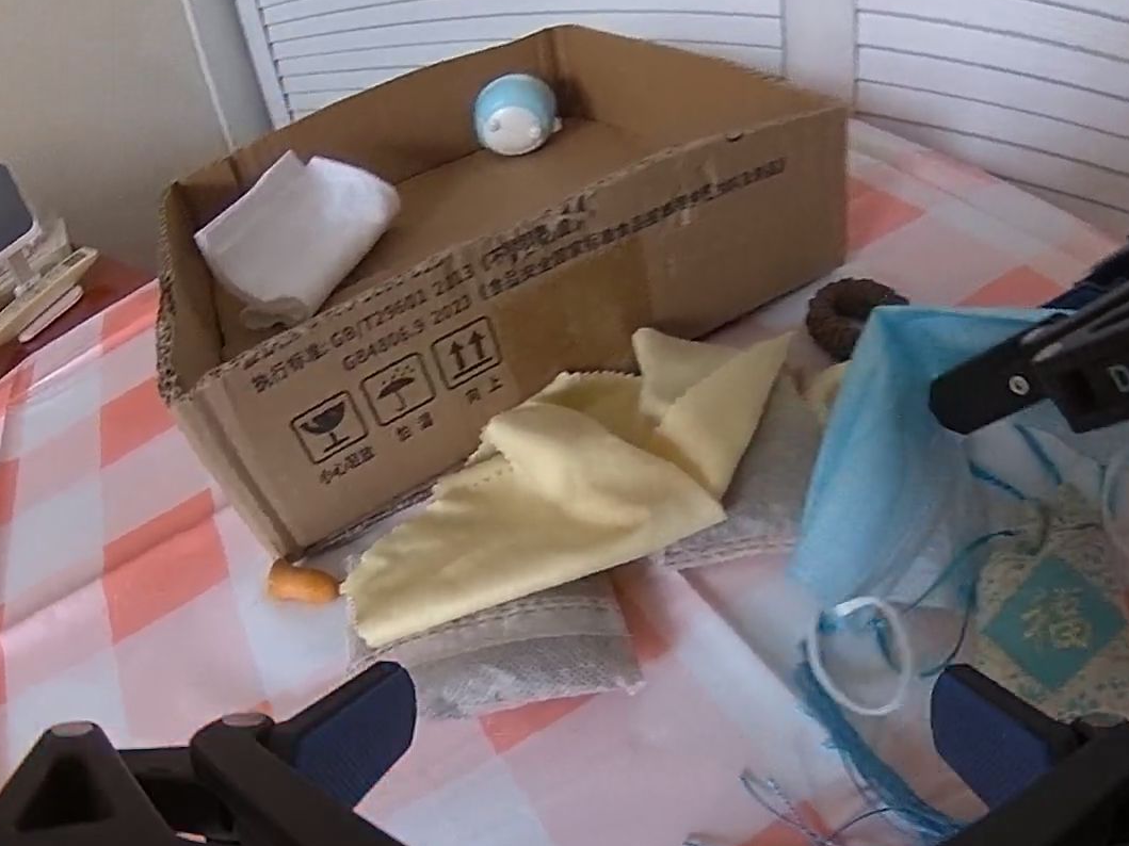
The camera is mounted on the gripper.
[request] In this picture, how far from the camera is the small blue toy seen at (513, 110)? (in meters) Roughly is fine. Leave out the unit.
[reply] 0.39
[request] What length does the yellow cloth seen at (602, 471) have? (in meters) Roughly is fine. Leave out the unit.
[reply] 0.15
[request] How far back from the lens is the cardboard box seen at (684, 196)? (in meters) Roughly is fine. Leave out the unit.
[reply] 0.25
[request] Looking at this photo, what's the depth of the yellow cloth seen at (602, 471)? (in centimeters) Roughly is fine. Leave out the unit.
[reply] 22
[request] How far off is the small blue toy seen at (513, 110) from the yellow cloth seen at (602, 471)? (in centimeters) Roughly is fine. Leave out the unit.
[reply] 27
